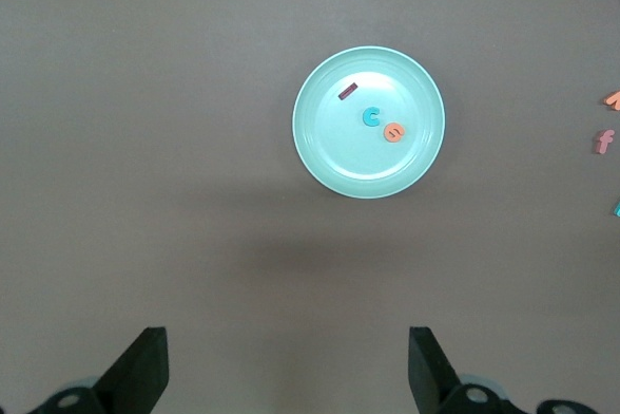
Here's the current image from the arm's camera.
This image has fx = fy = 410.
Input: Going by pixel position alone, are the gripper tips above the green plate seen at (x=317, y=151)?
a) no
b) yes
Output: a
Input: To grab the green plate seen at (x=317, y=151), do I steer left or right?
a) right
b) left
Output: a
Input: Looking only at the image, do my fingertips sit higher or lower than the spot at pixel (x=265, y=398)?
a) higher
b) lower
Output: a
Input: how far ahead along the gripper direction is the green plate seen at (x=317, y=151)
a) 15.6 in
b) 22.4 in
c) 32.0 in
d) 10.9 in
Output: a
